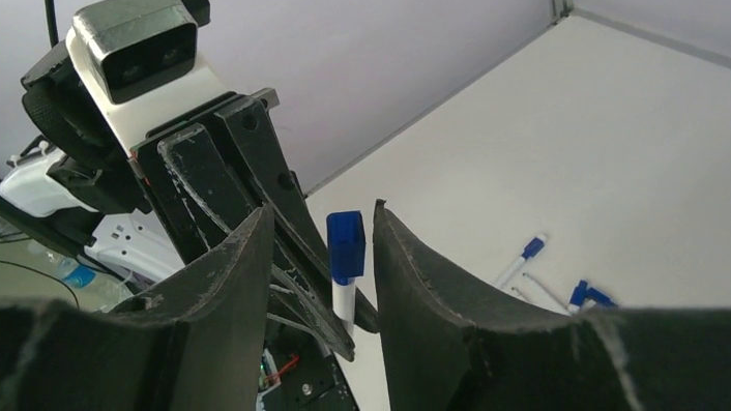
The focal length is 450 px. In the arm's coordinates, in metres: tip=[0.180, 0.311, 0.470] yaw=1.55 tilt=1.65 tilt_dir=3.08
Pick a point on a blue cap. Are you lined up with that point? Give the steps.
Blue cap: pixel (347, 239)
Going straight down, the gripper lands at: (327, 218)
Gap right in the picture ≈ 0.005 m
Gap up in the picture ≈ -0.008 m
Picture right, in the arm's axes = (cos(yaw), sin(yaw)) = (cos(1.55), sin(1.55)) = (0.021, 1.000)
Picture up, in the arm's axes = (-sin(yaw), cos(yaw)) = (-1.000, 0.021)
Move = gap right × picture right + gap up × picture up = 0.005 × (0.021, 1.000) + (-0.008) × (-1.000, 0.021) = (0.008, 0.005) m
Target = tip + move = (0.180, 0.311) + (0.008, 0.005) = (0.188, 0.316) m
Distance to move = √(0.008² + 0.005²) = 0.009 m
Lined up (within 0.02 m)? 0.009 < 0.02, so yes
